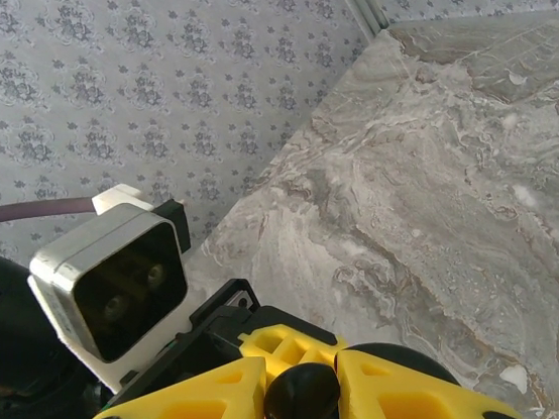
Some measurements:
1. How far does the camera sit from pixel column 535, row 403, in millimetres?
282 mm
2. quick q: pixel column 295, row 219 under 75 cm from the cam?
yes
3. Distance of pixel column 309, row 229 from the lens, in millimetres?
557 mm
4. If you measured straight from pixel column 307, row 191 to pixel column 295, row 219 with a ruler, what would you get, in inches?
2.0 in
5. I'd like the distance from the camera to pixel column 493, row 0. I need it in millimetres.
554 mm
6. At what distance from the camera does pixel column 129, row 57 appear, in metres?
0.614 m
